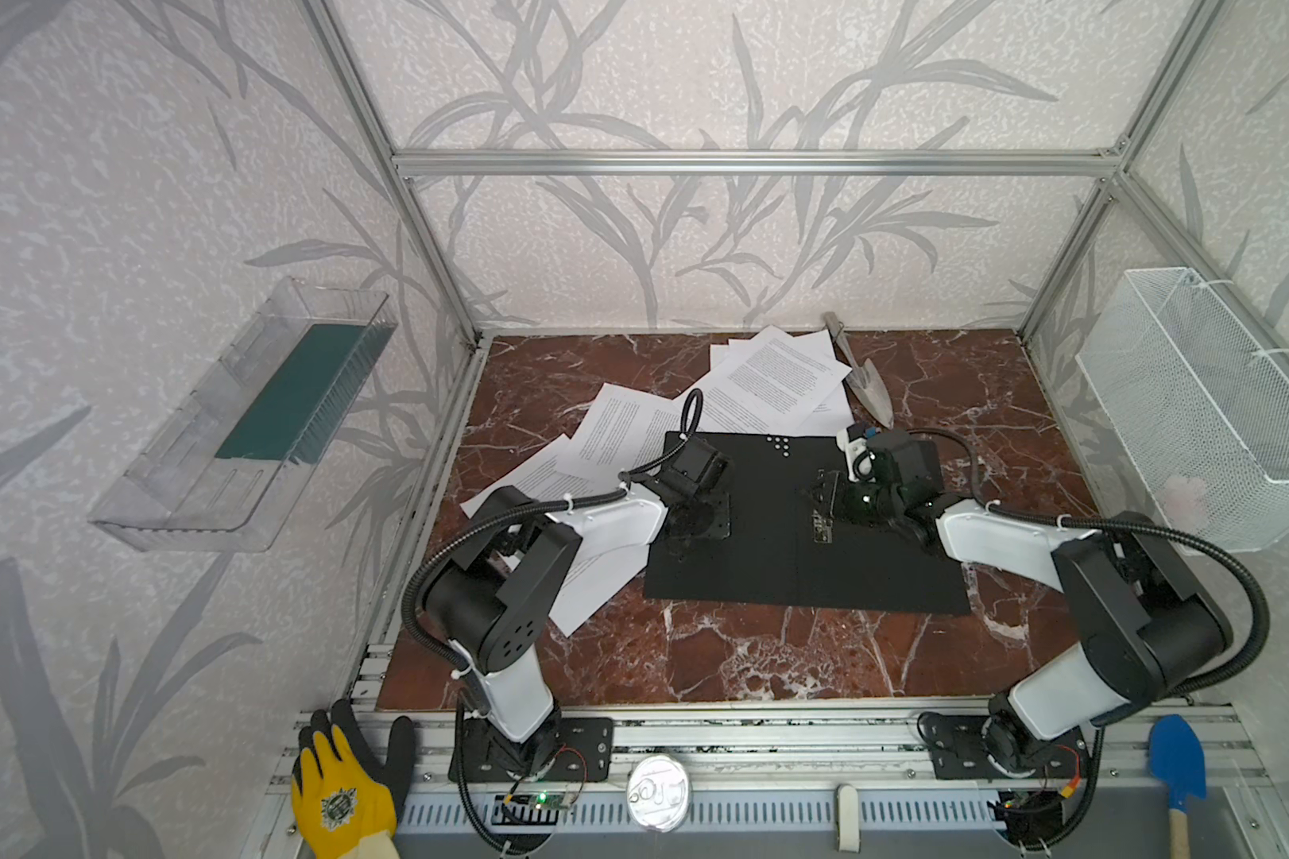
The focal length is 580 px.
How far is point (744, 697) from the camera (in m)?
0.80
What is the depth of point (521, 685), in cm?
58.4
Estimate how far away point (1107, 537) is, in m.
0.52
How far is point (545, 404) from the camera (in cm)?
111.9
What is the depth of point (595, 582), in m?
0.91
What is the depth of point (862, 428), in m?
0.88
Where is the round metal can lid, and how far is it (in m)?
(658, 789), 0.681 m
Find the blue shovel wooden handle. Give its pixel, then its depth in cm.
(1175, 748), 76.6 cm
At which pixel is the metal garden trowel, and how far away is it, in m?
(863, 375), 1.161 m
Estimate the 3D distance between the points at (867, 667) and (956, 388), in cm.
57.8
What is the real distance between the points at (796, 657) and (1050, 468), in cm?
57.0
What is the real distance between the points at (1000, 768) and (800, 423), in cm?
58.1
